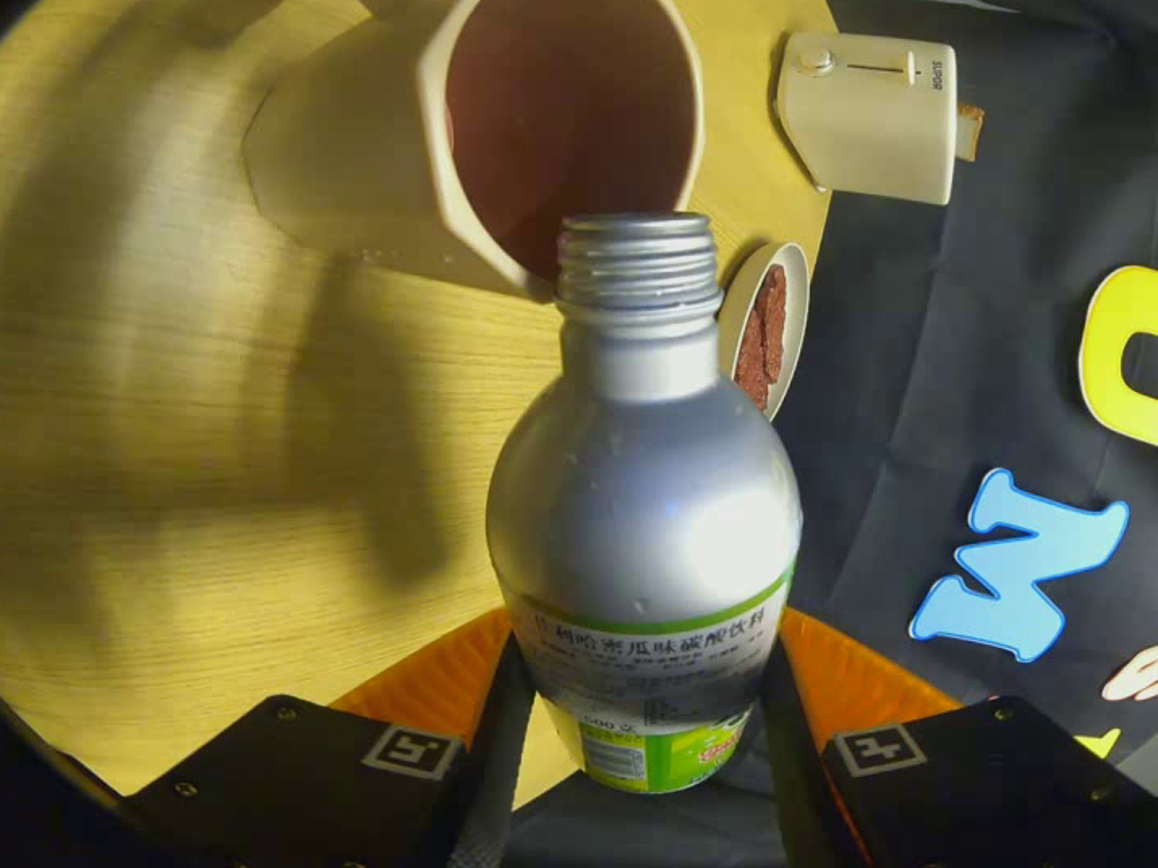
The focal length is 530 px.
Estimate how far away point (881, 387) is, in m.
0.712
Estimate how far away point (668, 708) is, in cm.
9.7
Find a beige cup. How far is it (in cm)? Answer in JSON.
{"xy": [491, 112], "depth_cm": 15.6}
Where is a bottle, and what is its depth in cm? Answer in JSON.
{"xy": [643, 488], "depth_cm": 8.1}
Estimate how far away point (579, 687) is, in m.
0.097
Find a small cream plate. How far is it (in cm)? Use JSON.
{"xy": [744, 290], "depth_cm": 44.1}
